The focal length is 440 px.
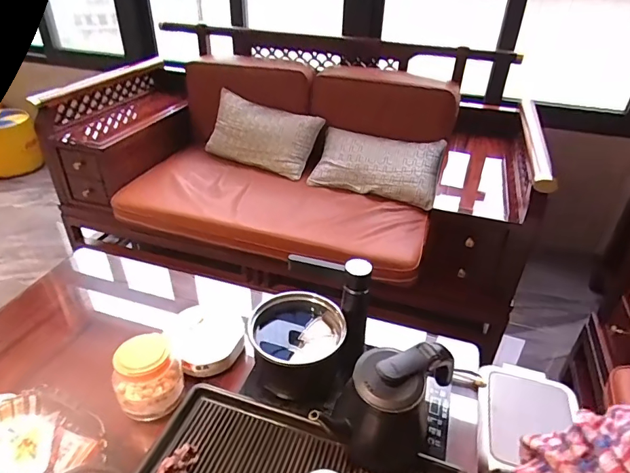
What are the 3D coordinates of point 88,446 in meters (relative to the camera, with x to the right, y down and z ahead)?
(-0.322, 0.298, 0.618)

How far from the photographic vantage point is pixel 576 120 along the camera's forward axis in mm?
1740

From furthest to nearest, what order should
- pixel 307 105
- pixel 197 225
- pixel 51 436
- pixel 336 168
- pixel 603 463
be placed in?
pixel 307 105 > pixel 336 168 > pixel 197 225 > pixel 51 436 > pixel 603 463

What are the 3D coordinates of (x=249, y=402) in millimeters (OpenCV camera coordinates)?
(-114, 289, 759)

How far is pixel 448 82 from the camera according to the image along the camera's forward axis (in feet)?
5.349

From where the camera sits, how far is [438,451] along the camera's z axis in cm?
70.7

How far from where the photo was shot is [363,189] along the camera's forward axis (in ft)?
5.239

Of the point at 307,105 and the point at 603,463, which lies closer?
the point at 603,463

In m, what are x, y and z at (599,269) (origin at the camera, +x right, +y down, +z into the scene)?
(1.117, 0.129, 1.707)

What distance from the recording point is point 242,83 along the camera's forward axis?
1.772m

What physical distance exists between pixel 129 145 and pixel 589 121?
180.5cm

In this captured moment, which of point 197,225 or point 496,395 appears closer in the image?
point 496,395

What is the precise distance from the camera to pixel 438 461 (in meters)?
0.691

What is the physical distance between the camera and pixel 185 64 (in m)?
1.859

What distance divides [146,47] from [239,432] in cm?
196.6

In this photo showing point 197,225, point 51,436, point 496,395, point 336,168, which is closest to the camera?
point 51,436

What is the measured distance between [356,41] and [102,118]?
1041 mm

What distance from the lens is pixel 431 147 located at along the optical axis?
5.150 ft

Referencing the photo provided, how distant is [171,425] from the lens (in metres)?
0.727

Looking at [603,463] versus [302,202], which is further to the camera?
[302,202]

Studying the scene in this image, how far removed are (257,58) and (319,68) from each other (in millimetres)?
253

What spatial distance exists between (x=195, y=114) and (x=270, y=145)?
39.9cm

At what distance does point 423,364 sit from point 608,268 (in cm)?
146.4
